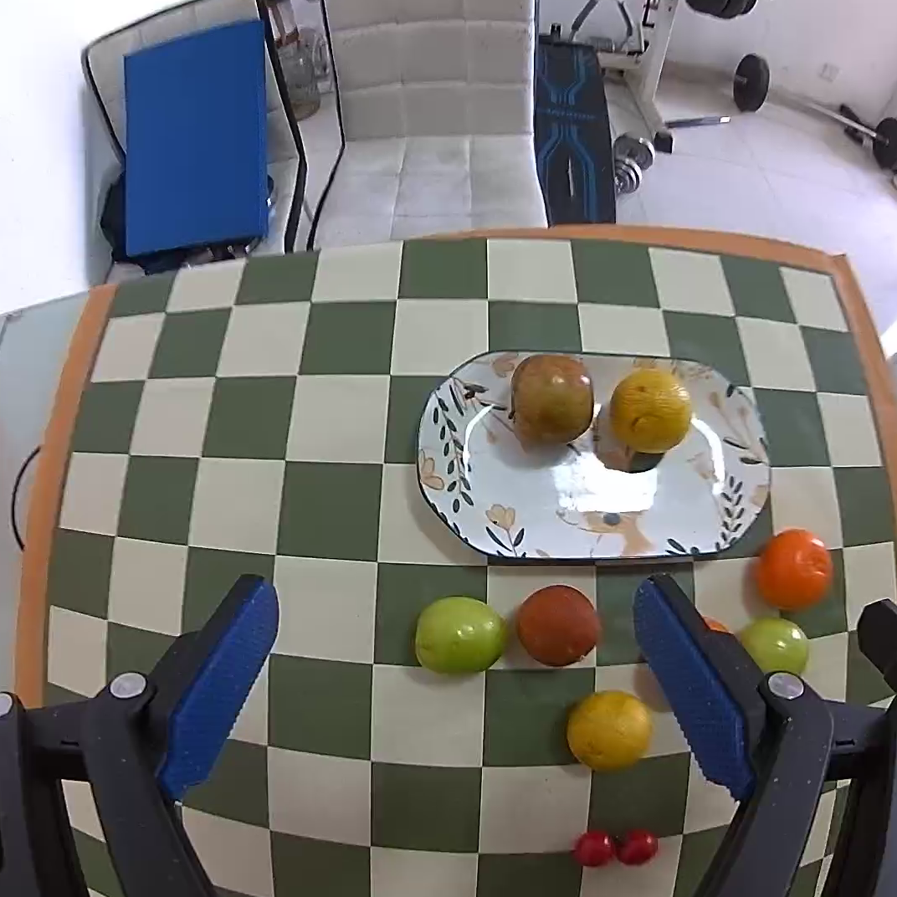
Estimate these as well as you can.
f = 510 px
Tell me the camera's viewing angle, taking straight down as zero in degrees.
19°
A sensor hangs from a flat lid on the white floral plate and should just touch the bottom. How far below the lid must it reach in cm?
1.9cm
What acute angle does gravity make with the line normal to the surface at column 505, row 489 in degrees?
3°
